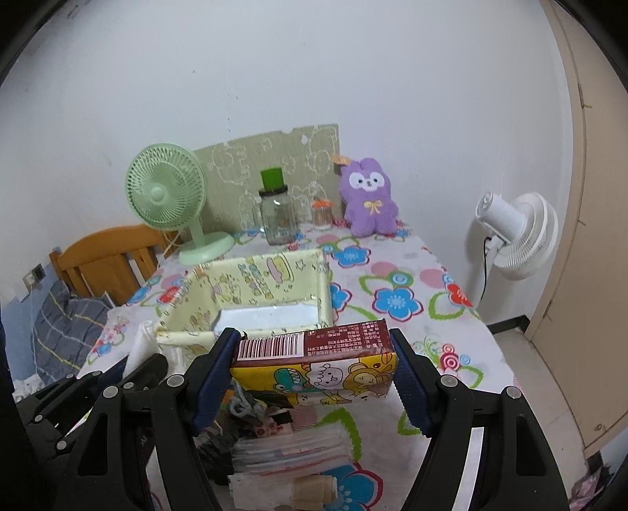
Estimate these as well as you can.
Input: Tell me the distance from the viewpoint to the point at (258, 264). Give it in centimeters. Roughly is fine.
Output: Approximately 34 cm.
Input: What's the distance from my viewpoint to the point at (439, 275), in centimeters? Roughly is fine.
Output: Approximately 41 cm.
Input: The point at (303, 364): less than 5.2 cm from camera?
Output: Nope.
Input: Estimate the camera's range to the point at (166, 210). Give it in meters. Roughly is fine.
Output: Approximately 0.47 m.
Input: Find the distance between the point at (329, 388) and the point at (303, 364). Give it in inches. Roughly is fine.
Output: Approximately 1 in.
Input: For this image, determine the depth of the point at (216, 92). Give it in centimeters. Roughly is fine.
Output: Approximately 51 cm.
